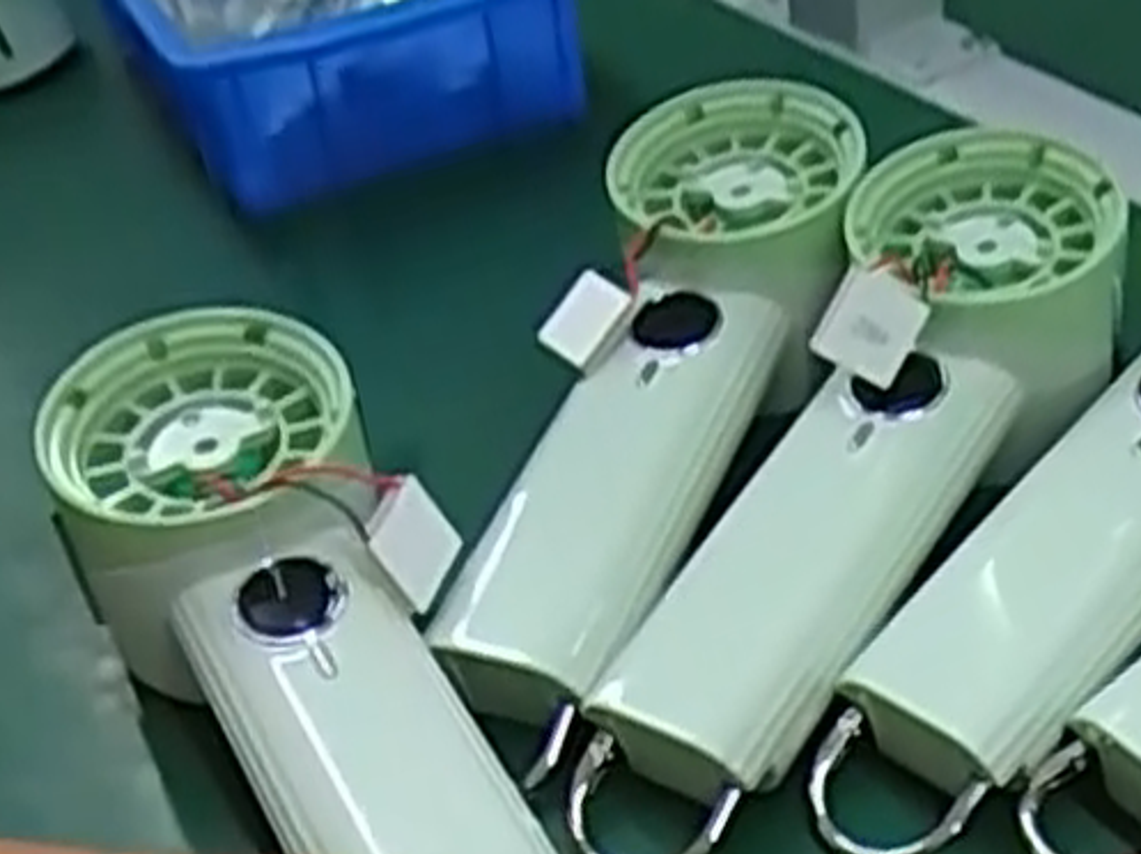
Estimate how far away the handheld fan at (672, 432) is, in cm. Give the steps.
Endpoints: (795, 84), (522, 788)
Real size ≈ 17.2 cm
Apparent size = √((795 − 522)² + (788 − 84)²) = 755 px
Focal length ≈ 1710 px
Depth = focal length × real size / apparent size = 1710 × 17.2 / 755 = 39.0 cm
